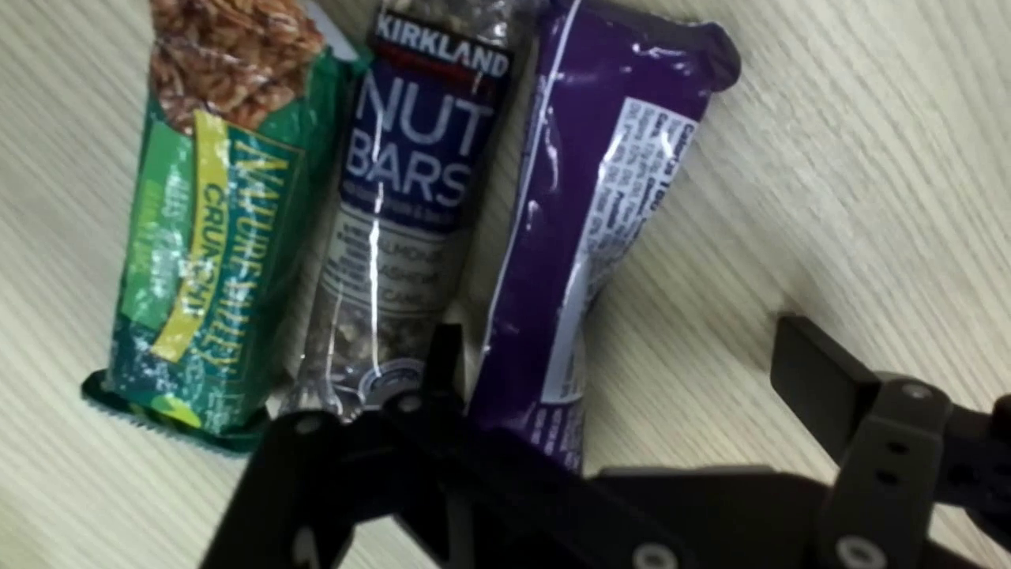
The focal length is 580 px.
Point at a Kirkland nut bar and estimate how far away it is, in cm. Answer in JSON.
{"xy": [403, 213], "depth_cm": 13.4}
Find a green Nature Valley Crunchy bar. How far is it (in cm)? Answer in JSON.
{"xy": [228, 261], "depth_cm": 13.5}
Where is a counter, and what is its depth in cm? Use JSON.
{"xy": [853, 197], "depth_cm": 14.6}
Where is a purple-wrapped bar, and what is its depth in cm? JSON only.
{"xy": [552, 221], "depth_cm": 12.9}
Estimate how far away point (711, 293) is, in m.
0.157
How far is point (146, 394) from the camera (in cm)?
15.2
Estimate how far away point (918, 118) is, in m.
0.138
